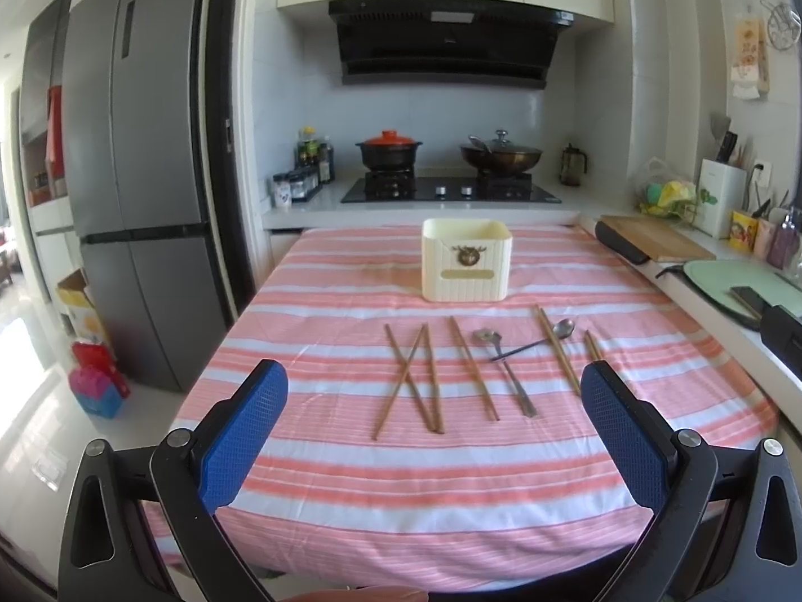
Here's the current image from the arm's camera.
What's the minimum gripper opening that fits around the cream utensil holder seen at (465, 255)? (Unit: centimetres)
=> 15.5 centimetres
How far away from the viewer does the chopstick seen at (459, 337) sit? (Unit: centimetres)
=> 53.7 centimetres
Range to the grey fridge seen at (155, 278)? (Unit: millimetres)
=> 987 millimetres
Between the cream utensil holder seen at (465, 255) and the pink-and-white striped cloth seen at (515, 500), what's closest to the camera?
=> The pink-and-white striped cloth
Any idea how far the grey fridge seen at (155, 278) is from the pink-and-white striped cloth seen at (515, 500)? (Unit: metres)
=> 1.327 metres
